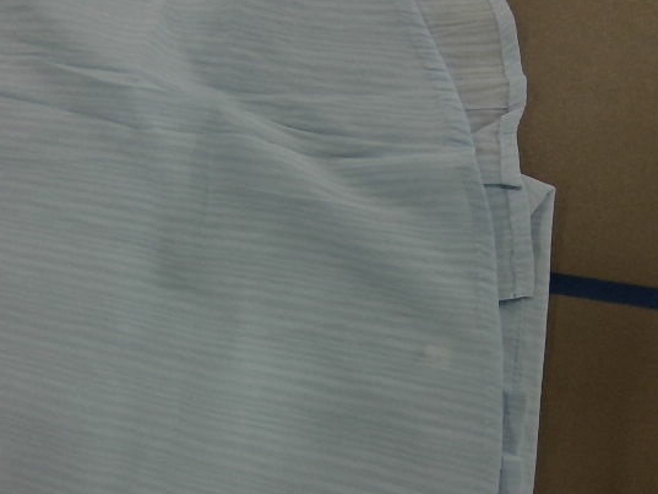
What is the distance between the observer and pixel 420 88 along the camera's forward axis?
286 millimetres

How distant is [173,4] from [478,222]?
20.6 centimetres

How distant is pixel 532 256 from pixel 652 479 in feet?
0.348

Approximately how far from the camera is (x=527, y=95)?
10.87 inches

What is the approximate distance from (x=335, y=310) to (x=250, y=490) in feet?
0.299

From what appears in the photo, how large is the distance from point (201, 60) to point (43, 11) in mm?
104

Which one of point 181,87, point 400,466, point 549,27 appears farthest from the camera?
point 181,87

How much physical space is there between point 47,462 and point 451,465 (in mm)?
194

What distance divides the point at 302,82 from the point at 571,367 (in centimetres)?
19.0

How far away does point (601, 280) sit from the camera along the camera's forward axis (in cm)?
25.6

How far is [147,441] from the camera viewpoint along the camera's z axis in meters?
0.270

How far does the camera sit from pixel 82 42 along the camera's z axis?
1.044ft

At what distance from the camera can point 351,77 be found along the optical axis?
11.53 inches

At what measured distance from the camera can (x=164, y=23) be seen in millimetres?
313

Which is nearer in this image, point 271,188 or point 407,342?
point 407,342

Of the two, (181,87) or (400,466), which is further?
(181,87)

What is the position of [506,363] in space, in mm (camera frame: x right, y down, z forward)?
(79, 52, 254)

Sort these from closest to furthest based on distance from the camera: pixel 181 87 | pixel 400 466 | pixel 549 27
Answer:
pixel 400 466, pixel 549 27, pixel 181 87

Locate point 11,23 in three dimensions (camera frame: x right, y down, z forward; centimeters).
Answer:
(-18.4, -13.0, 32.7)

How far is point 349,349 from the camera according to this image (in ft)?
0.867

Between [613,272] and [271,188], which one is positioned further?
[271,188]

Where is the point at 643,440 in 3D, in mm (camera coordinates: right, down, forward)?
(135, 83, 243)

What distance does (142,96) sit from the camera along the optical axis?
306 mm
